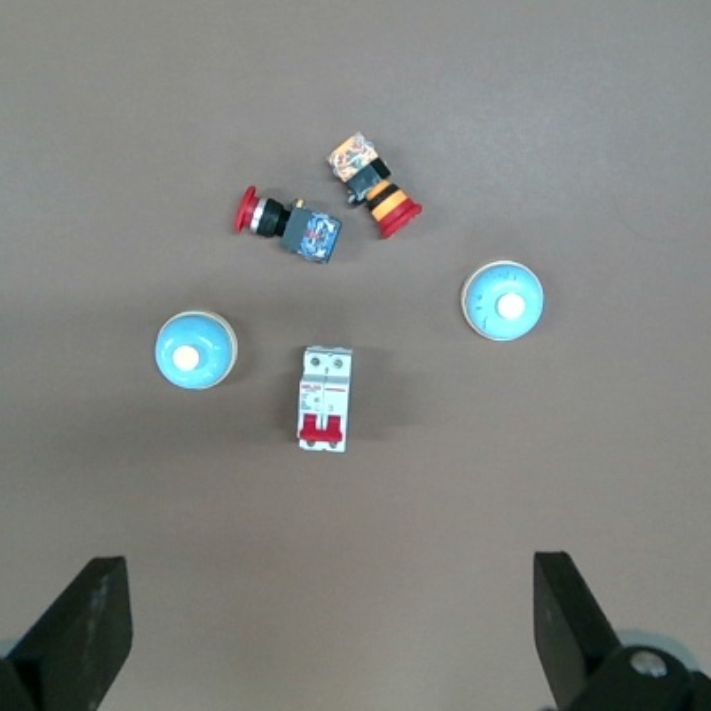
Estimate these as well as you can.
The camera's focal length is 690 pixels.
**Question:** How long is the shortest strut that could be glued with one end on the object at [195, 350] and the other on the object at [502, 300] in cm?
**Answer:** 17.8 centimeters

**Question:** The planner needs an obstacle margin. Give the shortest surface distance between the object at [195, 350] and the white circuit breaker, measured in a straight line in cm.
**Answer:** 5.6 centimeters

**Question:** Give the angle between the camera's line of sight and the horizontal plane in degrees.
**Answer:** 78°

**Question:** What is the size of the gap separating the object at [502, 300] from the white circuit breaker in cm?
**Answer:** 9.1 centimeters

